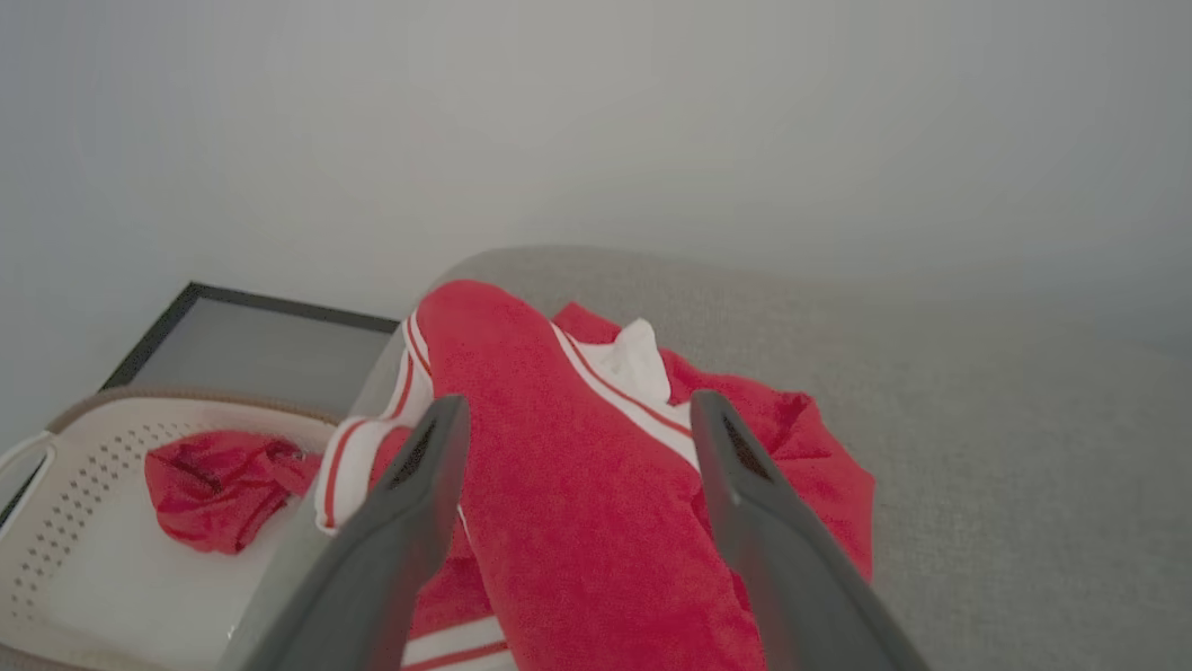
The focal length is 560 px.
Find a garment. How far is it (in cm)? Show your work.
Location: (222, 475)
Opposite edges: (222, 552), (236, 431)
Size in pixels = sqrt((236 - 222)**2 + (552 - 431)**2) = 122 px
True size ~ 11.7 cm
Depth = focal length * true size / size in pixels = 560 * 11.7 / 122 = 53.7 cm
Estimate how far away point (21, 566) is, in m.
0.468
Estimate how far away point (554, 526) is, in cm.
19.5
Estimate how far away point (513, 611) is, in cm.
18.2
